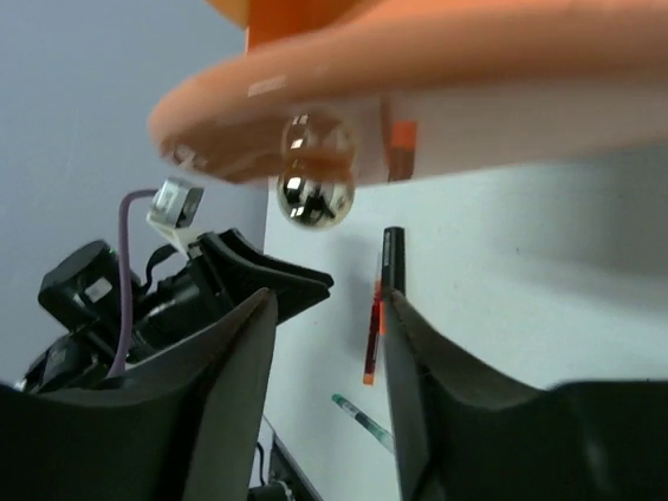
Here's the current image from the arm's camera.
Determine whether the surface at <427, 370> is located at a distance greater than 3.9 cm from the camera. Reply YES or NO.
YES

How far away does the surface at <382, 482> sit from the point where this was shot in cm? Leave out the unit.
46.0

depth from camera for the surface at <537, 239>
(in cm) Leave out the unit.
30.8

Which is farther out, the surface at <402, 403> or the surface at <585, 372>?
surface at <585, 372>

